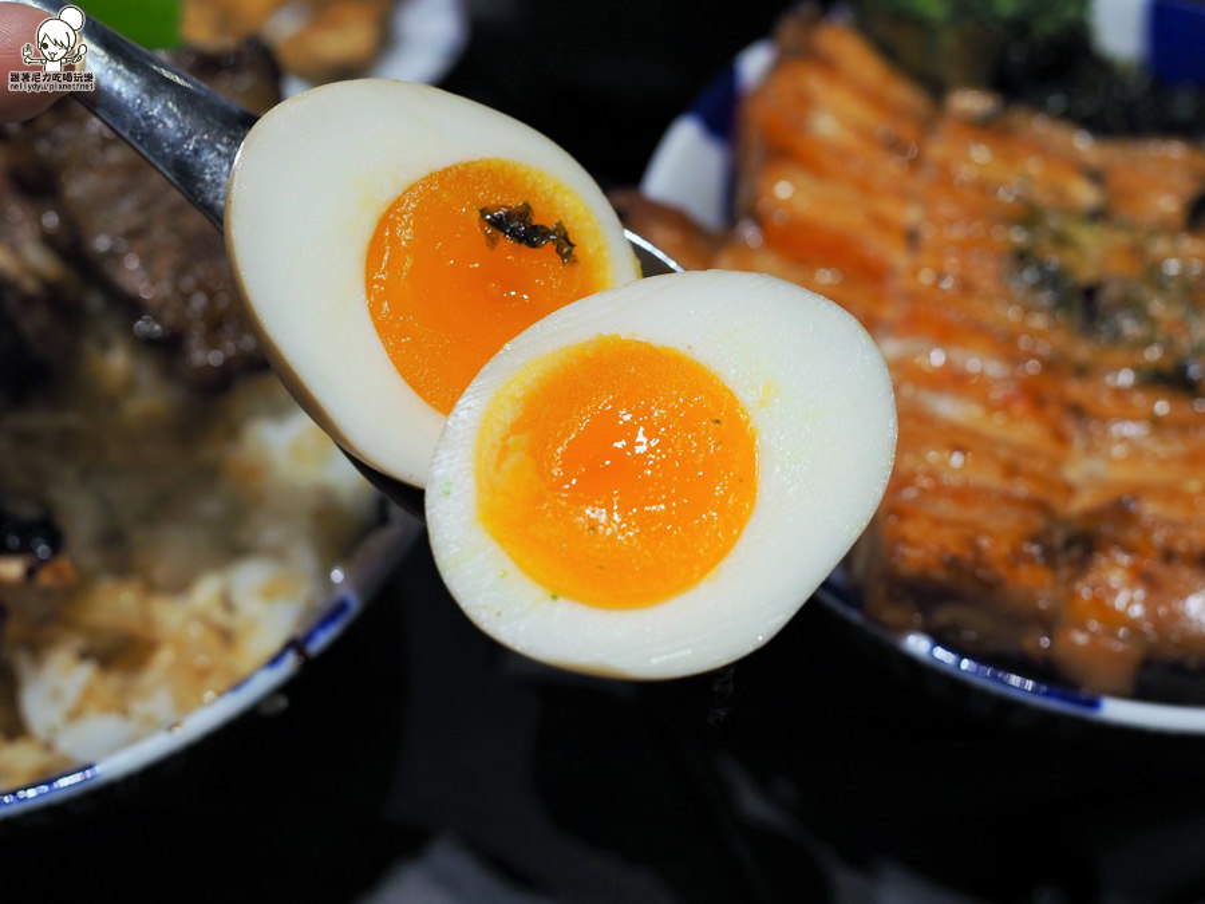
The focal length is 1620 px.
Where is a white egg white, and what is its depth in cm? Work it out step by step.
Location: (795, 464)
Endpoints: (478, 624), (872, 343)
Apparent size = √((872 - 478)² + (624 - 343)²) = 484 px
True size ≈ 5.5 cm
Depth = focal length · true size / apparent size = 1620 · 5.5 / 484 = 18.4 cm
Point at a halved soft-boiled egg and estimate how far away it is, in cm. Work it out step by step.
Location: (659, 472)
Endpoints: (446, 584), (880, 359)
Apparent size = √((880 - 446)² + (584 - 359)²) = 489 px
True size ≈ 5.5 cm
Depth = focal length · true size / apparent size = 1620 · 5.5 / 489 = 18.2 cm
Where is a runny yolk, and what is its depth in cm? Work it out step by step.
Location: (615, 470)
Endpoints: (475, 465), (757, 478)
Apparent size = √((757 - 475)² + (478 - 465)²) = 282 px
True size ≈ 3.2 cm
Depth = focal length · true size / apparent size = 1620 · 3.2 / 282 = 18.4 cm
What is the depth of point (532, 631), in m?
0.177
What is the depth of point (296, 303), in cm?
18.8
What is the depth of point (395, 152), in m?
0.192
